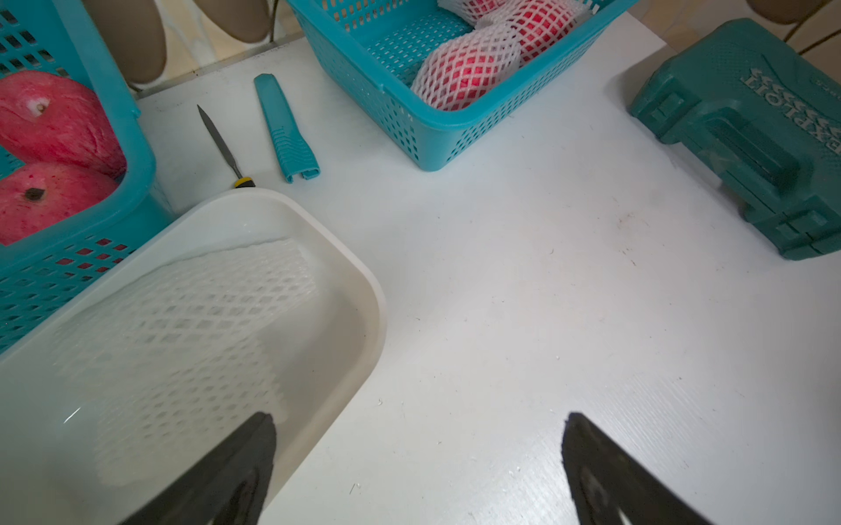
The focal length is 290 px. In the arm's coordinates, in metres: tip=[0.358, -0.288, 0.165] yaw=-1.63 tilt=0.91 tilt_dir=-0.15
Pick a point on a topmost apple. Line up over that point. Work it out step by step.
Topmost apple: pixel (71, 134)
Going straight down, the gripper lands at: (398, 414)
Error right in the image ≈ -0.251 m
Error up in the image ≈ 0.179 m
Image right, in the arm's axes = (cos(yaw), sin(yaw)) = (cos(-1.63), sin(-1.63)) = (-0.059, -0.998)
Image up, in the arm's axes = (-sin(yaw), cos(yaw)) = (0.998, -0.059)
Move = error right * image right + error up * image up = -0.251 * (-0.059, -0.998) + 0.179 * (0.998, -0.059) = (0.193, 0.240) m
New position = tip + move = (0.358, -0.288) + (0.193, 0.240) = (0.551, -0.048) m
Length of the move = sqrt(0.193^2 + 0.240^2) = 0.308 m
Already lined up (within 0.02 m)? 0.308 >= 0.02, so no
